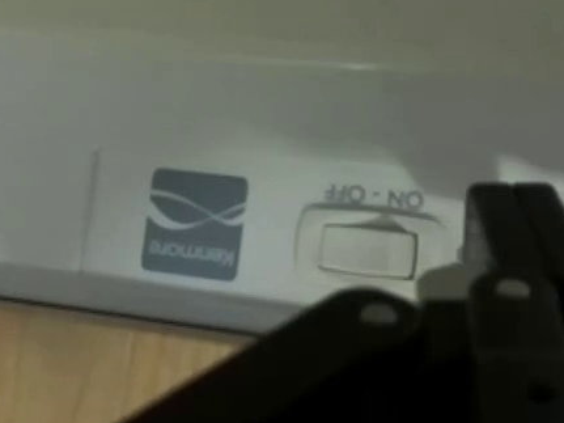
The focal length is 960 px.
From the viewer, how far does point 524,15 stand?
178mm

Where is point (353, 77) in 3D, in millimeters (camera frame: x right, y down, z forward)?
(16, -29, 204)

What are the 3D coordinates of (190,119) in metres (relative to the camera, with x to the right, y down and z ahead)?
(-0.020, -0.021, 0.215)

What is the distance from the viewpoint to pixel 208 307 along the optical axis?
0.21 metres

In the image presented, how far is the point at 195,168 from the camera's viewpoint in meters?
0.21

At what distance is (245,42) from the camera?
20.8 cm

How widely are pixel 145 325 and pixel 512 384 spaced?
12.1cm

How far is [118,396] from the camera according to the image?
0.672ft

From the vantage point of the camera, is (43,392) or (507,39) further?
(43,392)

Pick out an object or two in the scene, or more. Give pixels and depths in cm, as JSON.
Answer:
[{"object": "ON-OFF switch", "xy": [368, 248], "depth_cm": 20.0}, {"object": "Kenmore badge", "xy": [193, 221], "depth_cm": 21.4}, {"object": "control strip", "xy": [275, 240], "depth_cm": 20.7}]

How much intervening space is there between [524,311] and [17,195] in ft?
0.46

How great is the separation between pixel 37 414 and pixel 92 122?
6.5 centimetres

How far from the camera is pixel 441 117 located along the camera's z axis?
7.78 inches

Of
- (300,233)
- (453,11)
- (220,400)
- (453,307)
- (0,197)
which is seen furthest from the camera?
(0,197)

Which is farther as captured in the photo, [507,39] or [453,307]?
[507,39]

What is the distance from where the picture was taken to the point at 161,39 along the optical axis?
21.5 cm

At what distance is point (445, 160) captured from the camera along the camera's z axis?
0.20 meters

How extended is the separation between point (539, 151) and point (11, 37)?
0.412 ft
